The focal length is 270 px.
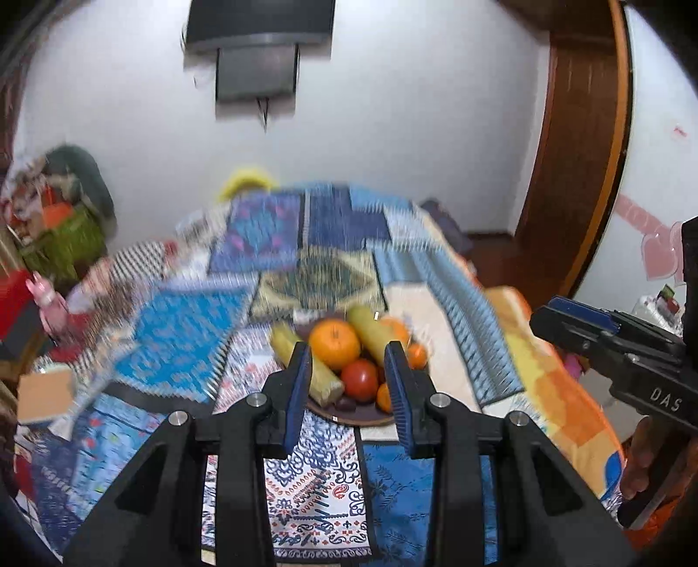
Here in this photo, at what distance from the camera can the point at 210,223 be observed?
2.092 ft

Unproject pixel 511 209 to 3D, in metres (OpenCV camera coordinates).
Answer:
(1.431, -0.636, 2.017)

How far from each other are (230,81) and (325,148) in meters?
0.648

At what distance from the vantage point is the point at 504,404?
29.7 centimetres

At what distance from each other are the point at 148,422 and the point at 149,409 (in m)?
0.020

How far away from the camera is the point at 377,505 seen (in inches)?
7.46

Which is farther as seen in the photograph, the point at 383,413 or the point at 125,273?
the point at 125,273

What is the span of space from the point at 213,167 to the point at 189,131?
0.251 m

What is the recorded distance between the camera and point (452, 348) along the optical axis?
37.8cm

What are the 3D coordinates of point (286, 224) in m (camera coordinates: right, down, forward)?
(-0.149, -0.133, 0.611)

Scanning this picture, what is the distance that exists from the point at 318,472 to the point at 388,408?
106 millimetres

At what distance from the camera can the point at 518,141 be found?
160.7 centimetres

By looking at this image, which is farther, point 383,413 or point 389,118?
point 389,118

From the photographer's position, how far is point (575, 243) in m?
1.454

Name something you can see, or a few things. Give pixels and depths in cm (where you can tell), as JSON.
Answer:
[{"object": "wooden door", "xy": [576, 153]}, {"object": "patchwork cloth", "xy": [188, 336], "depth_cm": 36.4}, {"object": "wall-mounted TV", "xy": [259, 20]}, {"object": "brown plate", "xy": [356, 420], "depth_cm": 26.8}]

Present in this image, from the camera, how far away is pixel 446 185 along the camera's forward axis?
170.8cm

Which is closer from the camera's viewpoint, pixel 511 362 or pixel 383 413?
pixel 383 413

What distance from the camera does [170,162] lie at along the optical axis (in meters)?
1.093
